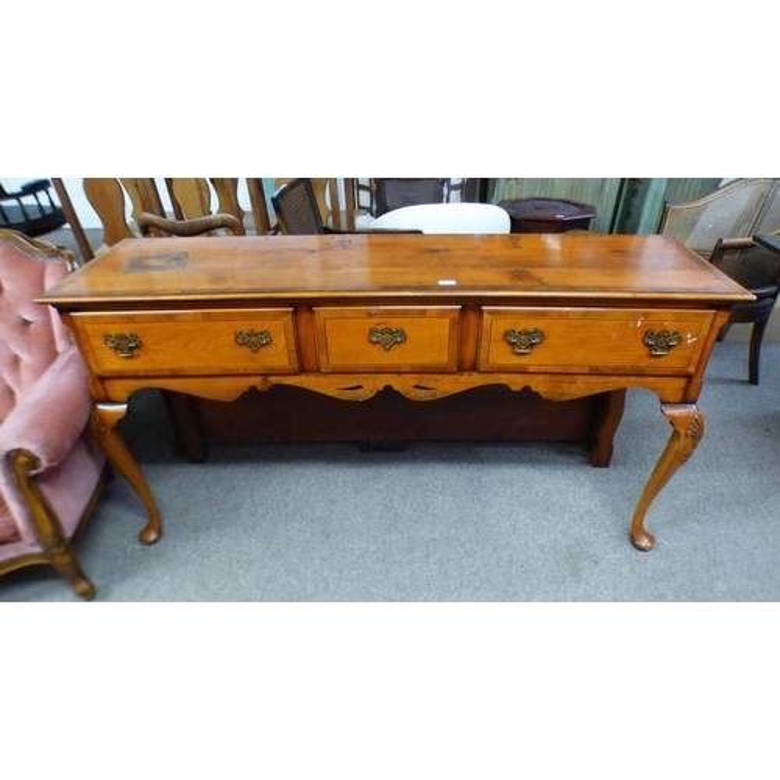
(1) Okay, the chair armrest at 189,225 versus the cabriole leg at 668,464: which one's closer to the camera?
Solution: The cabriole leg.
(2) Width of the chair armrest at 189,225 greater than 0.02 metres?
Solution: Yes.
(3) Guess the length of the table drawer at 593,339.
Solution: ~0.57 metres.
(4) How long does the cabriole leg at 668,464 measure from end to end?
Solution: ~0.42 metres.
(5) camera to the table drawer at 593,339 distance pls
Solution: ~1.46 metres.
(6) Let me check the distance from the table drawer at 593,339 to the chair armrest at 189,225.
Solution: ~1.44 metres.
